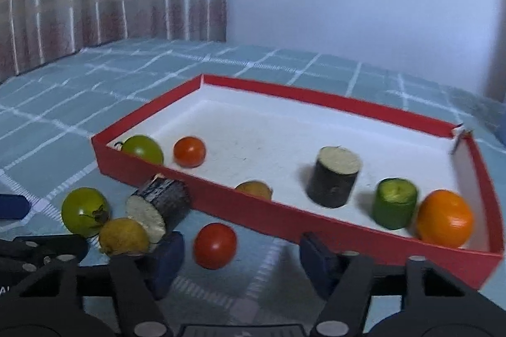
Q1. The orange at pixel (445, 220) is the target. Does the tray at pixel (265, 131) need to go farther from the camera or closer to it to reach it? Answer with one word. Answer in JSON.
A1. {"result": "closer"}

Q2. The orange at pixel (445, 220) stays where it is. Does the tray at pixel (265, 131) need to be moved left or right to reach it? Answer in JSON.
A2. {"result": "right"}

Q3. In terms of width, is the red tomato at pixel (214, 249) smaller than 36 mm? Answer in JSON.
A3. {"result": true}

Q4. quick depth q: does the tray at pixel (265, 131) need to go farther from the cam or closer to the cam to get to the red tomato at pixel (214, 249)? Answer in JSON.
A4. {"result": "closer"}

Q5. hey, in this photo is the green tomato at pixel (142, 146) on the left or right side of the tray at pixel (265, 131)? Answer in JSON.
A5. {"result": "left"}

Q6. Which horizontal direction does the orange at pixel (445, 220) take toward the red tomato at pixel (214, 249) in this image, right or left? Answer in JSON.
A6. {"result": "left"}

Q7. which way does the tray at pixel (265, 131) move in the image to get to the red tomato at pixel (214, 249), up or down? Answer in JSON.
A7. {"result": "down"}

